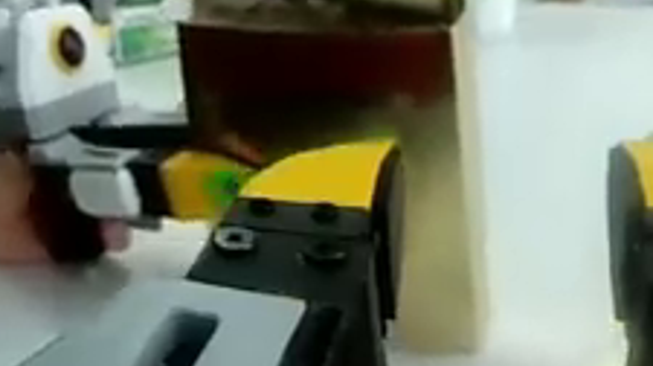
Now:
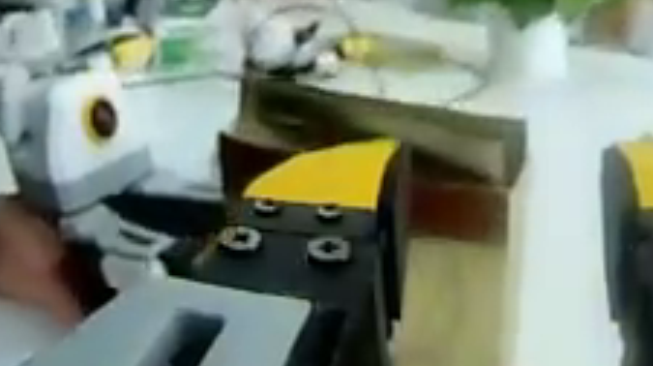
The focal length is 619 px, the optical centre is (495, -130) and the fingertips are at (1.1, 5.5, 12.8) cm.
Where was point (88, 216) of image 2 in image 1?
[57, 143]
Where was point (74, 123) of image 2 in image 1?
[42, 50]
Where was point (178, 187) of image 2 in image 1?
[145, 117]
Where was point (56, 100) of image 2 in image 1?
[25, 27]
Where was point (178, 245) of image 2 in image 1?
[144, 154]
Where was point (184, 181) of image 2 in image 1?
[150, 112]
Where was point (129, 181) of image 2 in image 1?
[97, 114]
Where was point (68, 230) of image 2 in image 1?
[36, 156]
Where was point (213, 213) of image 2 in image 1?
[179, 133]
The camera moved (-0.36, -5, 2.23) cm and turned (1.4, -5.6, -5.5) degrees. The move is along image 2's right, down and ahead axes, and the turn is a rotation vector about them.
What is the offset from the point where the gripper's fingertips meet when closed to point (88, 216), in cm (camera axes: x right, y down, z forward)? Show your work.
In image 1: (57, 143)
Lens distortion: too large to triangulate
Depth by eye ≈ 21.6 cm
Right of the camera ≈ -19.8 cm
Down from the camera ≈ 16.8 cm
From the fingertips = (right, down, depth) - fingertips = (-19.8, 16.8, 21.6) - (1.1, 5.5, 12.8) = (-20.9, 11.3, 8.8) cm
Between the fingers? no
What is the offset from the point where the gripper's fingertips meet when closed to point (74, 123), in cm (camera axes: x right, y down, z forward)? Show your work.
In image 1: (42, 50)
Lens distortion: too large to triangulate
Depth by eye ≈ 23.0 cm
Right of the camera ≈ -20.5 cm
Down from the camera ≈ 12.3 cm
From the fingertips = (right, down, depth) - fingertips = (-20.5, 12.3, 23.0) - (1.1, 5.5, 12.8) = (-21.6, 6.8, 10.2) cm
Between the fingers? no
